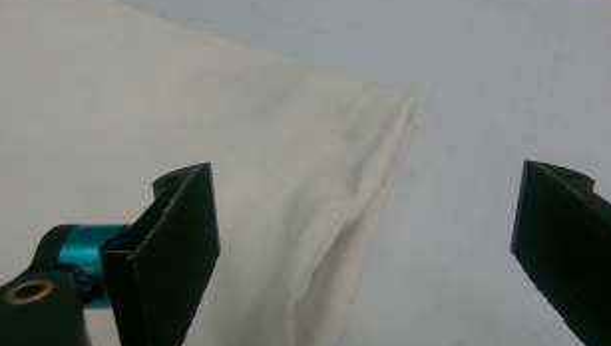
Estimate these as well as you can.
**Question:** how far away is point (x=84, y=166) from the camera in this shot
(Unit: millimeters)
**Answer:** 199

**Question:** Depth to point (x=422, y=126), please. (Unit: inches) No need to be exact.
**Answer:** 9

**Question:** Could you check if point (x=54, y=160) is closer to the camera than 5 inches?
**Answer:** no

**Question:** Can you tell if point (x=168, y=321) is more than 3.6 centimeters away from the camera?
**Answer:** yes

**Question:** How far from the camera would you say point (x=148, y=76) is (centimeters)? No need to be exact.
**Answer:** 25

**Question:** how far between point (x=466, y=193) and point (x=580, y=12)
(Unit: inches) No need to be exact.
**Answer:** 9

